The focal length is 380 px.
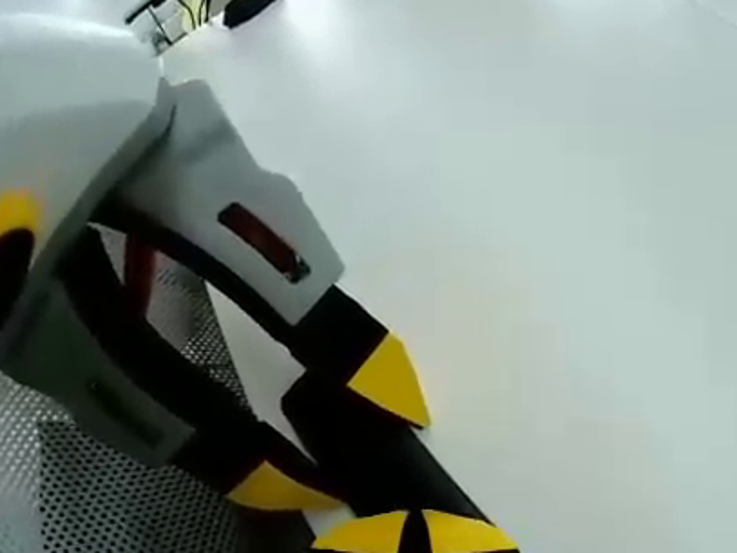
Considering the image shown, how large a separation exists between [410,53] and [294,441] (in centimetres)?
27.3

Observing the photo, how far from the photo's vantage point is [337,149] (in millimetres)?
226

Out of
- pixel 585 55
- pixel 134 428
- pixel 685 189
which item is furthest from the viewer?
pixel 585 55

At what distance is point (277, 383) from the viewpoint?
0.519 feet

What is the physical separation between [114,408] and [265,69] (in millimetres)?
328

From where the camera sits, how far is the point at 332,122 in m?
0.241

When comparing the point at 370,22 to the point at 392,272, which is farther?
the point at 370,22

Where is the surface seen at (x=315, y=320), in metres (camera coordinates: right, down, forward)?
(-0.015, 0.012, 0.108)

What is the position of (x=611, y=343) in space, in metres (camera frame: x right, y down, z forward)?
(0.098, 0.025, 0.131)

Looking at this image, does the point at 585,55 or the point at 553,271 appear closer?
the point at 553,271

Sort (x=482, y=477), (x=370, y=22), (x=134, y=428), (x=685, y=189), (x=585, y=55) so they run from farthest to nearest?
(x=370, y=22)
(x=585, y=55)
(x=685, y=189)
(x=482, y=477)
(x=134, y=428)

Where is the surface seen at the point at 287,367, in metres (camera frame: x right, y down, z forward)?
(-0.036, 0.038, 0.160)

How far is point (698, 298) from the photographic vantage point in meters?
0.125

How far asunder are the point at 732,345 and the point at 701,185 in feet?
0.302

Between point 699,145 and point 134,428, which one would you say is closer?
point 134,428

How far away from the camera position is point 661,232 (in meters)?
0.143

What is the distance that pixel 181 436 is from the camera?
0.318ft

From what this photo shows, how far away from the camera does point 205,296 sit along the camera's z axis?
0.635 ft

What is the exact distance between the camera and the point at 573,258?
0.153 meters

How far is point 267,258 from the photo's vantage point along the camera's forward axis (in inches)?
3.72

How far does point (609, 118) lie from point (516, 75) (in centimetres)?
6.9

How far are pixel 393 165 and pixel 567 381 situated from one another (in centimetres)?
14.2

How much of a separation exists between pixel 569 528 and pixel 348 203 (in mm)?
185
